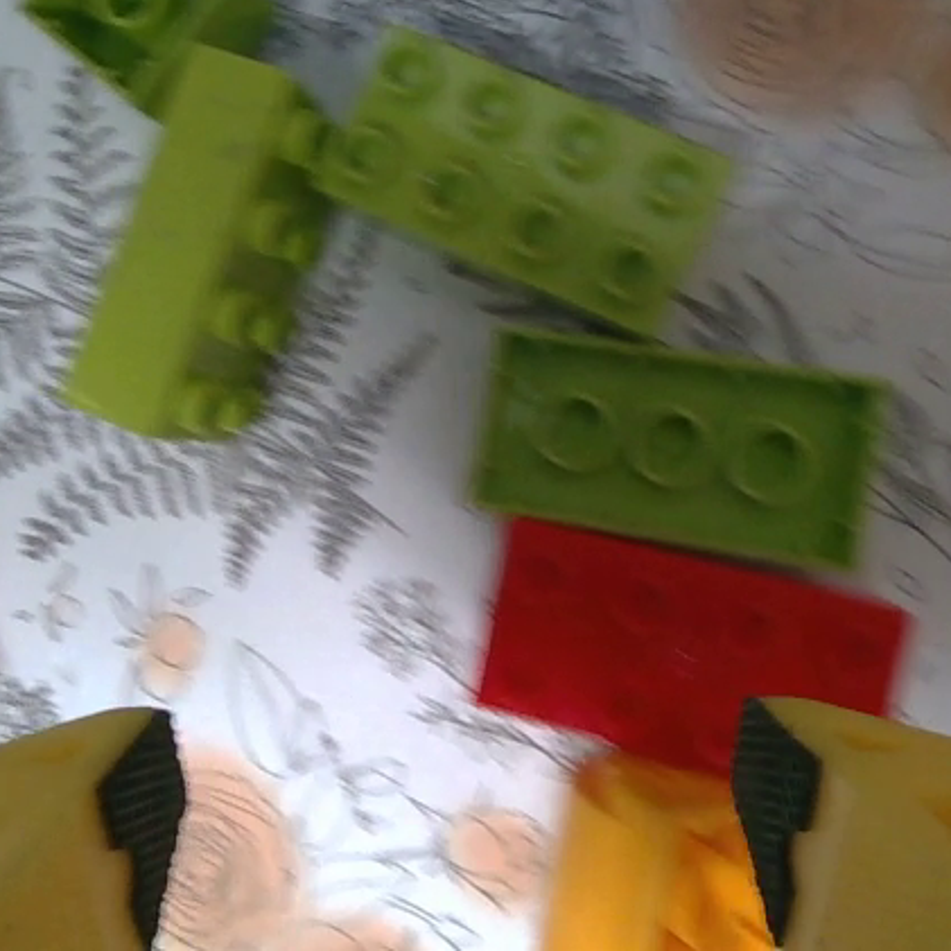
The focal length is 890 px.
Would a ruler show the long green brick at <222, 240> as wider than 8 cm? No.
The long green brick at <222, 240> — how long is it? 6.2 cm.
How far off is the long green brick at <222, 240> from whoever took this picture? 14.1 cm.
